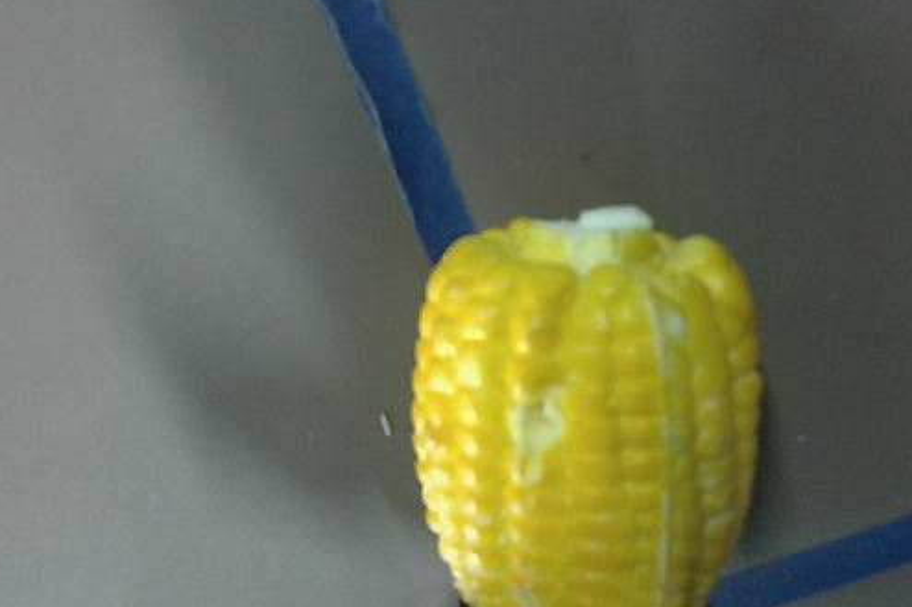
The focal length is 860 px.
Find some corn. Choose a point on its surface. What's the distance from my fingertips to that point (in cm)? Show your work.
Where the fingertips would meet: pixel (573, 598), depth ≈ 16.0 cm
Corn: pixel (586, 380), depth ≈ 10.5 cm
Forward = object depth - fingertip depth = 10.5 - 16.0 = -5.5 cm
Right of the fingertips ≈ -0.3 cm
Down from the fingertips ≈ -4.6 cm
Distance = √(forward² + right² + down²) = √((-5.5)² + (-0.3)² + (-4.6)²) = 7.2 cm
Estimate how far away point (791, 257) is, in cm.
15.3
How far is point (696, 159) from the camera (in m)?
0.15
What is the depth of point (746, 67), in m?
0.15
